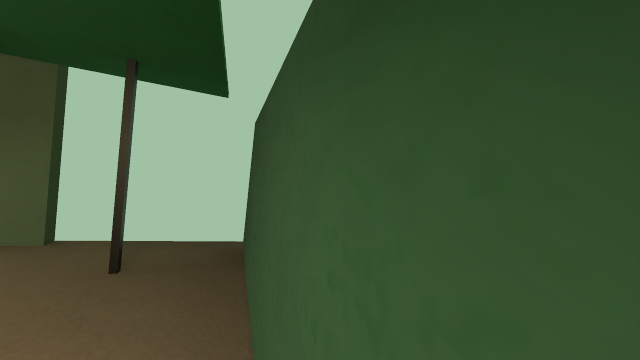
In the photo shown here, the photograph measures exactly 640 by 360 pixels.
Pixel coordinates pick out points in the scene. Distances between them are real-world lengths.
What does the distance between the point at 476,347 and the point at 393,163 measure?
1.033 feet

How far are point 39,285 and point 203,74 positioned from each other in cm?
331.2

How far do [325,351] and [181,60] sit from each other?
362.8cm

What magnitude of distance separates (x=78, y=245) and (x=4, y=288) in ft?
5.018

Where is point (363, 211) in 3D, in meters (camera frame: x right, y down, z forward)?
(0.107, 0.078, 0.584)

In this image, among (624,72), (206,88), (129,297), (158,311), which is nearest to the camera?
(624,72)

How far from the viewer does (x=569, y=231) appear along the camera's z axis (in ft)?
0.746

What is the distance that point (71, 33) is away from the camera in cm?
266.7

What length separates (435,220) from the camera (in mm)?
377

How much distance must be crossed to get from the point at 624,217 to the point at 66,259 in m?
5.370

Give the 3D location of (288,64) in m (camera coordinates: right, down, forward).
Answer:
(-0.239, -0.875, 1.792)

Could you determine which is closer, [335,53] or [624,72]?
[624,72]

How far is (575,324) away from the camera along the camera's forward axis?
21.8cm

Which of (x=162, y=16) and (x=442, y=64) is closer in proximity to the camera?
(x=442, y=64)

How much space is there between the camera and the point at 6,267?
3.134 m

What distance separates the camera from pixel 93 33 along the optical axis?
261.2 cm

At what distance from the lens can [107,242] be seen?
4.366 metres

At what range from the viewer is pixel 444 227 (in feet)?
1.180

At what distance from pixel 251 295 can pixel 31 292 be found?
2.481 metres

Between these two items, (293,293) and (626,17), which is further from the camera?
(293,293)

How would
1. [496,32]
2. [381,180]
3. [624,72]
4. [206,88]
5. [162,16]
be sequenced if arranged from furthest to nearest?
[206,88]
[162,16]
[381,180]
[496,32]
[624,72]

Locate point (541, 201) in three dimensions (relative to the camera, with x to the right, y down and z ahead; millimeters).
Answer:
(234, 23, 250)

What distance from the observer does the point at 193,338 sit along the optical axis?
2240 millimetres
